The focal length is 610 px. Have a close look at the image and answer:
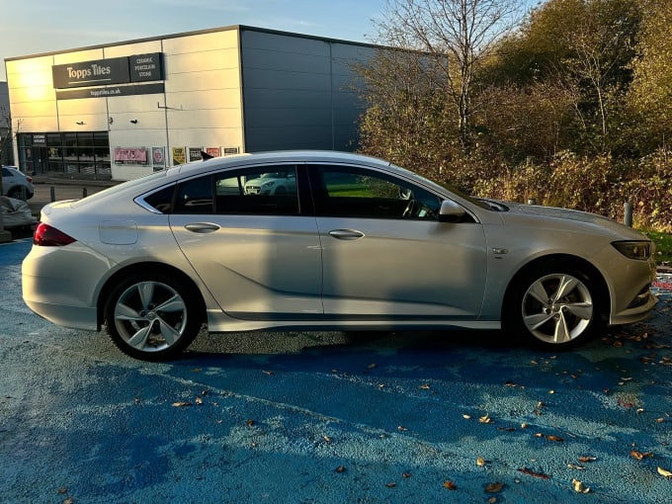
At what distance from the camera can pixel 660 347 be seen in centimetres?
487

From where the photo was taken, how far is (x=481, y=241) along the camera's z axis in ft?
15.0

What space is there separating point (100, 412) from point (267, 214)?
179 cm

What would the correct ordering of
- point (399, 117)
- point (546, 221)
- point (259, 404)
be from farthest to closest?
1. point (399, 117)
2. point (546, 221)
3. point (259, 404)

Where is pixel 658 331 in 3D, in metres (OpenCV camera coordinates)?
(2.78, 0.69, 5.25)

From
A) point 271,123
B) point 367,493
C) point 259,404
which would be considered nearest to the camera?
point 367,493

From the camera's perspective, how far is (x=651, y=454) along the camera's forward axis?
3275 millimetres

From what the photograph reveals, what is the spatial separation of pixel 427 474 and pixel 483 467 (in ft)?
1.01

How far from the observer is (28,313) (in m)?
6.17

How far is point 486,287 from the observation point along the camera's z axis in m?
4.62

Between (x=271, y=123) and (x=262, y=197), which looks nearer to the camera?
(x=262, y=197)

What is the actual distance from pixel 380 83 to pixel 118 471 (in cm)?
1732

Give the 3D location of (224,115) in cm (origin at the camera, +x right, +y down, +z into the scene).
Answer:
(-573, -705, 3133)

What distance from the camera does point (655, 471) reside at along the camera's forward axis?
310cm

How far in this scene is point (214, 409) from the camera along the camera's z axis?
392 cm

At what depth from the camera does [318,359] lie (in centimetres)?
478

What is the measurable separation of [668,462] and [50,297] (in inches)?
168

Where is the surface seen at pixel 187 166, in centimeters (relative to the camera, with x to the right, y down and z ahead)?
(-120, -69, 491)

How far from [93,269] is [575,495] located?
3.56 meters

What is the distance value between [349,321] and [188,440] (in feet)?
5.25

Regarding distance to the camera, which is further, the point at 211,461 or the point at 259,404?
the point at 259,404

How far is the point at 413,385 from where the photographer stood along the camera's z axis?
4.22 metres

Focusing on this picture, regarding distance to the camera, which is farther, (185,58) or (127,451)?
(185,58)
